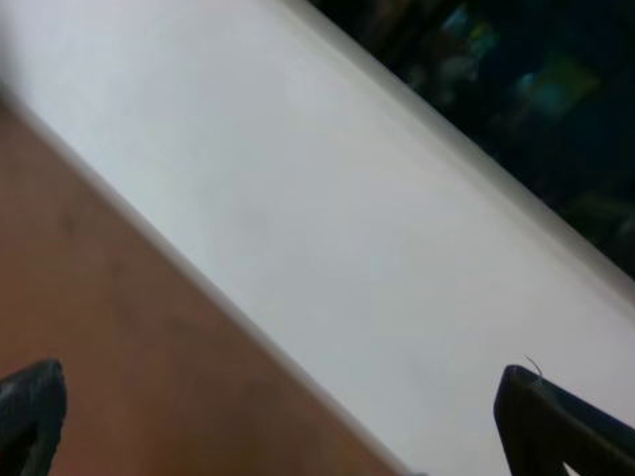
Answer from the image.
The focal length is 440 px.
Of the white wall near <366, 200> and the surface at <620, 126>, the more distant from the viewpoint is the surface at <620, 126>.
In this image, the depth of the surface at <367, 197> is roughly 54 centimeters.
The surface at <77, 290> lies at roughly 49 centimeters from the camera.
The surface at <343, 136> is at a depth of 53 centimeters.
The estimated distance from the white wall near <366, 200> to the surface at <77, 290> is 36 centimeters.
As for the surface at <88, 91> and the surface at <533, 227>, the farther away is the surface at <88, 91>.
